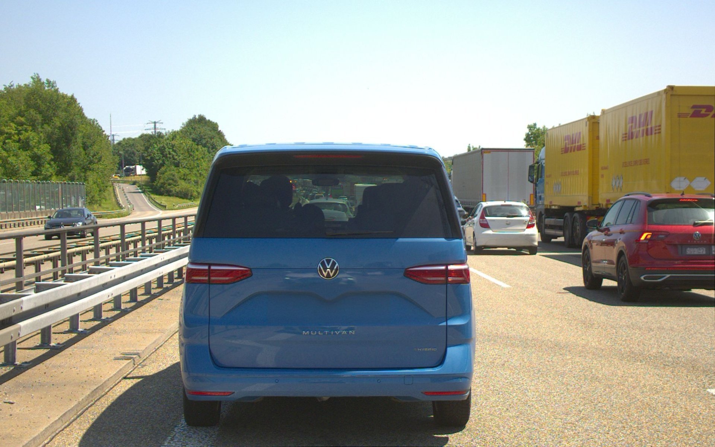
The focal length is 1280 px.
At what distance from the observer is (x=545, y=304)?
61.1ft

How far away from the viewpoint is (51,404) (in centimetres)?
901

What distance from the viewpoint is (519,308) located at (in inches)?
698

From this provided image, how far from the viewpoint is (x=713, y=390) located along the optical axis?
10318 millimetres

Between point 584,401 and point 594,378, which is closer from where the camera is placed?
point 584,401

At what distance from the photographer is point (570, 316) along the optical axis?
1659cm

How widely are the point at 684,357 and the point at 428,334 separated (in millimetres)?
5483

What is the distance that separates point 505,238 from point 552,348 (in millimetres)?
21905

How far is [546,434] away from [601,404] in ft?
4.24

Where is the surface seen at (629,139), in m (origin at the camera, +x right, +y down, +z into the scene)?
(7.18, -2.06, 33.37)

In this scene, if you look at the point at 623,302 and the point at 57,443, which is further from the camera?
the point at 623,302

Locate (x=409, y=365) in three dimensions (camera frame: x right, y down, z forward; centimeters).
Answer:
(33, 88, 771)

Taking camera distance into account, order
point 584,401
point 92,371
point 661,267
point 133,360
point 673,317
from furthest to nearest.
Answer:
1. point 661,267
2. point 673,317
3. point 133,360
4. point 92,371
5. point 584,401

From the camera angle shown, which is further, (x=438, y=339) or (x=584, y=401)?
(x=584, y=401)

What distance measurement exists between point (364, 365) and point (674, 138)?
22376 millimetres

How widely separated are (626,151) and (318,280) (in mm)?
27122

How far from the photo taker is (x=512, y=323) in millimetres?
15524

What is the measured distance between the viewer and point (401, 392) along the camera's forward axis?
761 centimetres

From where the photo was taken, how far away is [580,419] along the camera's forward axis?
893 centimetres

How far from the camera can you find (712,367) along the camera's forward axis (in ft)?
38.4

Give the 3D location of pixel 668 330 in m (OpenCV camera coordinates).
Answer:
(3.69, 1.30, 15.01)

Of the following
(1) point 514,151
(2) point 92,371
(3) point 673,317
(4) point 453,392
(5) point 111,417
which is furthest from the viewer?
(1) point 514,151

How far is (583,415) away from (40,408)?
379cm
